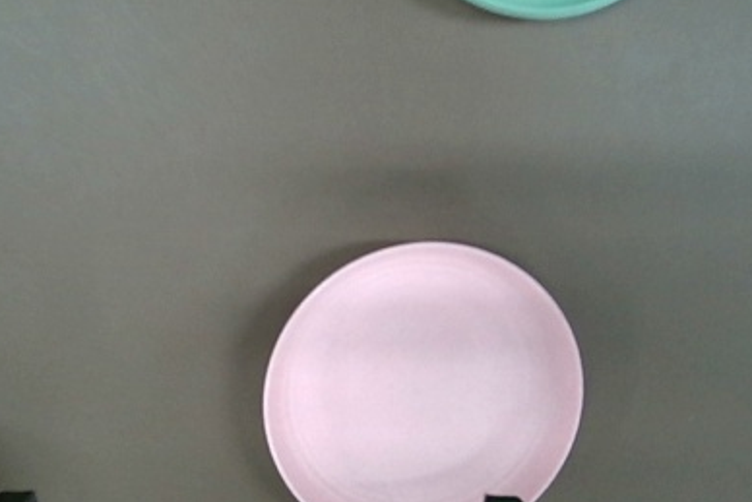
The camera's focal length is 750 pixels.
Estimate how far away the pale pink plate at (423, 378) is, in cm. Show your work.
True size: about 19.8 cm
Edges: (287, 481), (556, 308)
Size in pixels = sqrt((556 - 287)^2 + (481 - 308)^2) = 320 px
Depth = focal length * true size / size in pixels = 750 * 19.8 / 320 = 46.4 cm
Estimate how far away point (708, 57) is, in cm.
45.8
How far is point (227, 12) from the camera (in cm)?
43.4
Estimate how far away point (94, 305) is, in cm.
46.2
